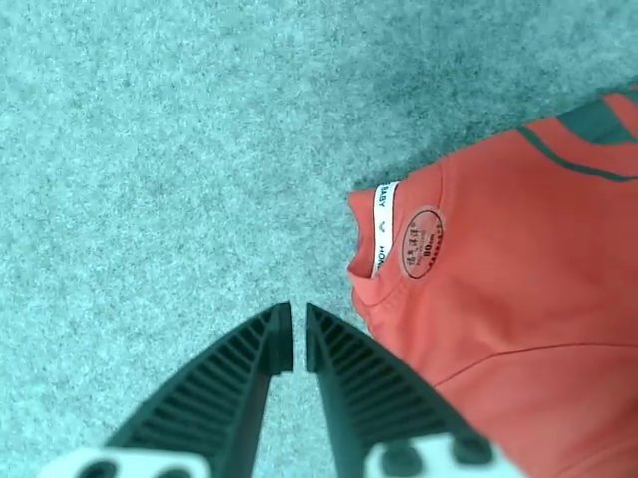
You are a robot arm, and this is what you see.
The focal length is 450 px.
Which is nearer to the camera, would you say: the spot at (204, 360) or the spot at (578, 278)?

spot at (204, 360)

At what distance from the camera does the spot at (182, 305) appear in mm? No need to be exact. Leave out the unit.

271

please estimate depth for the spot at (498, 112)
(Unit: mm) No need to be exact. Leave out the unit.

226

